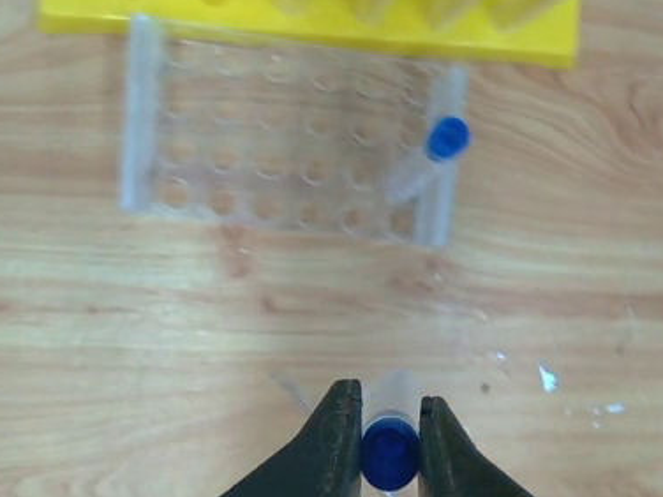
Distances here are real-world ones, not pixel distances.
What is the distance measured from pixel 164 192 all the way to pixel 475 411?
178mm

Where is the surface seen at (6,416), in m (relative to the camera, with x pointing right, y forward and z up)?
(-0.142, 0.307, -0.074)

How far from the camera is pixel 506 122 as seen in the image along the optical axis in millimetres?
329

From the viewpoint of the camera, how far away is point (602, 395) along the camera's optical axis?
34.0 cm

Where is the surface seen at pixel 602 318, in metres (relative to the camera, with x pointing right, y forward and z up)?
(0.138, 0.338, -0.035)

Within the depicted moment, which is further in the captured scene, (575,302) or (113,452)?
(575,302)

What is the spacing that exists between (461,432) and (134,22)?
0.780ft

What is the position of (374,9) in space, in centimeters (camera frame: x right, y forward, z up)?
(1.8, 29.2, 9.7)

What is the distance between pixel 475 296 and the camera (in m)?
0.330

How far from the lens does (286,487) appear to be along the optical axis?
0.293 feet

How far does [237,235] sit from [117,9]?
10.2cm

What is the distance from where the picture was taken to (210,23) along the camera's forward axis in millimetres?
300

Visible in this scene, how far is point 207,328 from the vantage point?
31.6 centimetres

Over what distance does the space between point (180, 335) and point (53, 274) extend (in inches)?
2.33

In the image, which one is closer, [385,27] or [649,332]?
[385,27]

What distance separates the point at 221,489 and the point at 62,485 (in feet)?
0.229

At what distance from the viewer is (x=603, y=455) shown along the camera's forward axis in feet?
1.118

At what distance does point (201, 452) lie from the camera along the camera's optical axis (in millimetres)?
317

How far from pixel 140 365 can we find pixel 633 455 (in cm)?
25.3

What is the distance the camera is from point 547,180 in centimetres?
33.3
